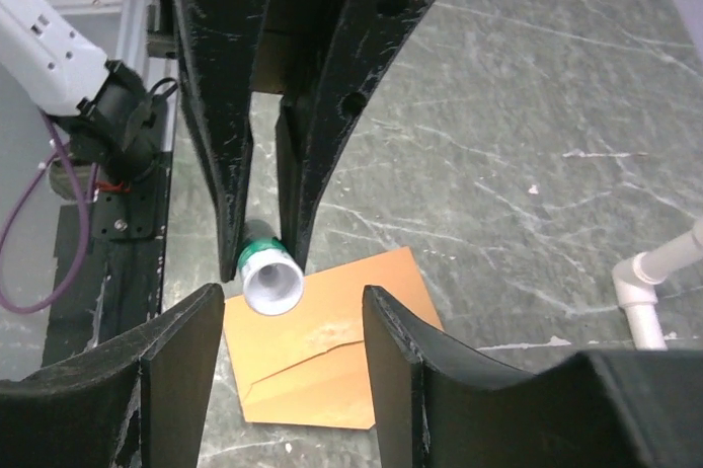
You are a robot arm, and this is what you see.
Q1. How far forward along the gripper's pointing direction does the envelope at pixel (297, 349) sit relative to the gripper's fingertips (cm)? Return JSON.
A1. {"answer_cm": 12.5}

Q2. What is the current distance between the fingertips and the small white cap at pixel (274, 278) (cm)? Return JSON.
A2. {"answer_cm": 1.1}

